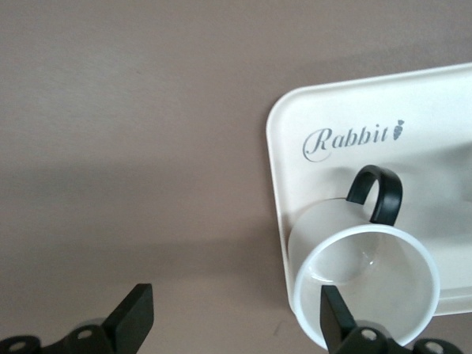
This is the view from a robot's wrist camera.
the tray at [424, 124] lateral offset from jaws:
right: 6.0 inches
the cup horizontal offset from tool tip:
right: 4.8 inches
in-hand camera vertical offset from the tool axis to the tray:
up: 4.2 inches
